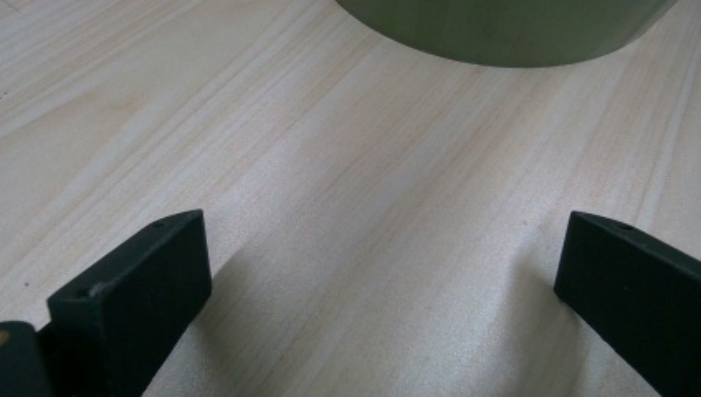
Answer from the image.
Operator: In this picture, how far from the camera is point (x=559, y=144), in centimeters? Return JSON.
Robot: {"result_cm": 12.0}
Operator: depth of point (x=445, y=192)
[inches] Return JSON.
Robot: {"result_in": 4.4}
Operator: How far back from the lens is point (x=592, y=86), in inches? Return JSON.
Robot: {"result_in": 5.2}
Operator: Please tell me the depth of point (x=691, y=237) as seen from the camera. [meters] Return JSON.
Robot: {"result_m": 0.105}
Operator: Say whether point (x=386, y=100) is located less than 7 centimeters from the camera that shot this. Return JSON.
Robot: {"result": false}
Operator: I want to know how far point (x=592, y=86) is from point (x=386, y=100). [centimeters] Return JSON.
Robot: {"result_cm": 7.7}
